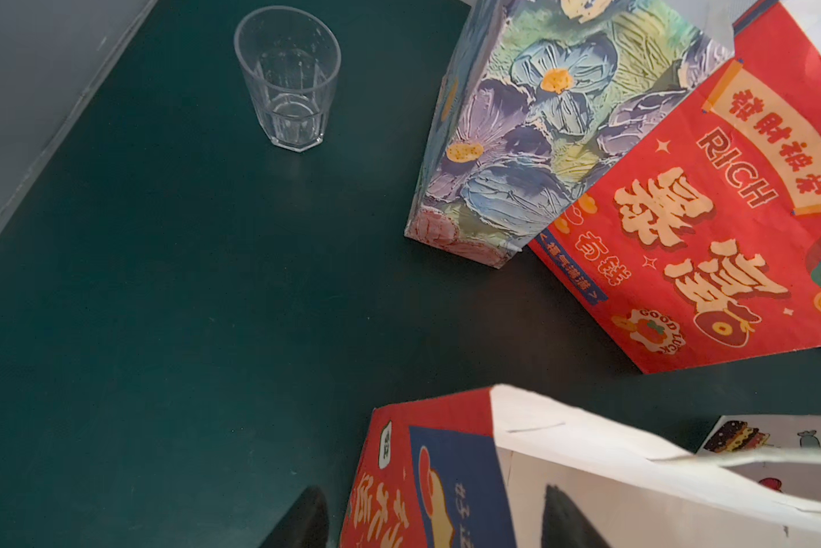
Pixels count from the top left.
Q: lateral/vertical alignment correction for the bag at [584, 50]
A: 0.074 m to the right, 0.101 m up
Q: how far forward must the claw go to be level with the bag at [584, 50]
A: 0.157 m
